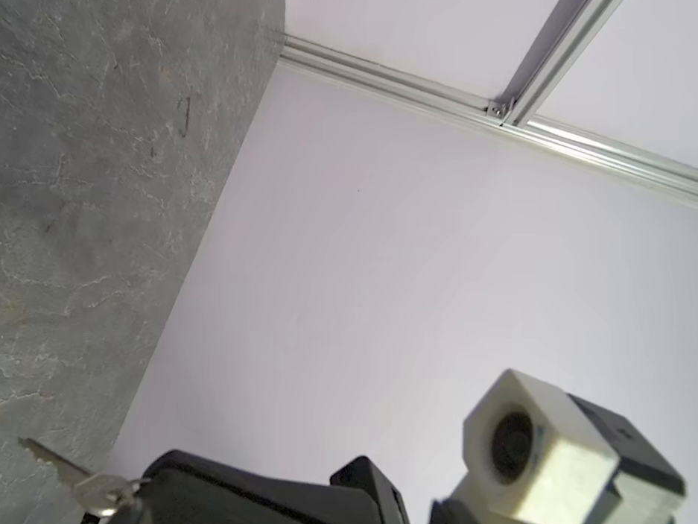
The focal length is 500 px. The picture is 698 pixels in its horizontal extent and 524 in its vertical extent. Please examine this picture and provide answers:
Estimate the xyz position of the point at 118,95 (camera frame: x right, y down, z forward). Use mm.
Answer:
(-169, -113, 342)

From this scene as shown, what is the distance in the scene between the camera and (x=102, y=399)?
1.640 feet

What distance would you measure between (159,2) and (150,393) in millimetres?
490

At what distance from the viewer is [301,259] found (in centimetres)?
75.9

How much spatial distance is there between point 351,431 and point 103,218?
46.2cm

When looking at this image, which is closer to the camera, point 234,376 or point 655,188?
point 234,376

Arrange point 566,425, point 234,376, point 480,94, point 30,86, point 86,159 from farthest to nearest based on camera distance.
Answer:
point 480,94
point 234,376
point 86,159
point 30,86
point 566,425

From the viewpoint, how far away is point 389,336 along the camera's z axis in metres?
0.755

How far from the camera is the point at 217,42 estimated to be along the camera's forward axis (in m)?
0.499

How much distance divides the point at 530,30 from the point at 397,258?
342mm

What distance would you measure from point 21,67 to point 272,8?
48.6 centimetres

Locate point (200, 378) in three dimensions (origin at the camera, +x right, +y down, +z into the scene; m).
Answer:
(-0.213, 0.152, 0.689)

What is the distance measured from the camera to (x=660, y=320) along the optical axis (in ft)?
2.683

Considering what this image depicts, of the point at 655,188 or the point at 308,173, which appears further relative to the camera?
the point at 655,188

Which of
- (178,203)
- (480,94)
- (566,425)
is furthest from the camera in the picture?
(480,94)

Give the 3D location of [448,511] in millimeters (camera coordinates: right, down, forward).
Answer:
(16, 40, 92)

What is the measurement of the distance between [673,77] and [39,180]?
751 mm

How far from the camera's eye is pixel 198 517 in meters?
0.136

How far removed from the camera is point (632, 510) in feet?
0.471

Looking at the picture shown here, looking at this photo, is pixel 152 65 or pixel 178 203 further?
pixel 178 203

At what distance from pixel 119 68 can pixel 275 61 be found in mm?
534

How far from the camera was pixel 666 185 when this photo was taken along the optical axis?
85.2cm

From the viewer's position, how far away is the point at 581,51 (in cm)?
67.4
